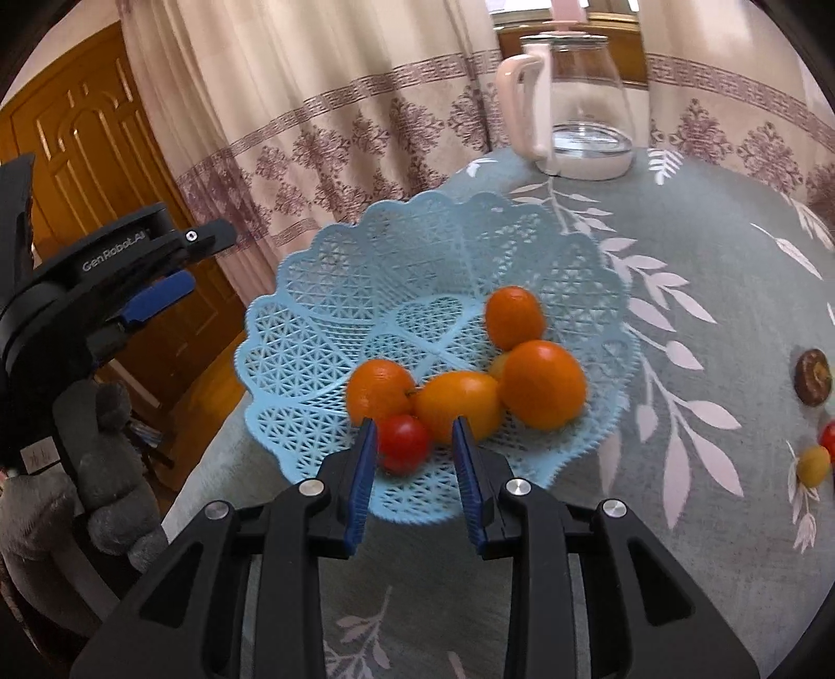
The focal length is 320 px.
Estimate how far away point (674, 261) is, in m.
0.196
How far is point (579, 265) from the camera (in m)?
0.173
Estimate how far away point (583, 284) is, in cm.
16.9
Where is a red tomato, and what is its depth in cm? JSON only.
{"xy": [404, 442], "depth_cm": 13.6}
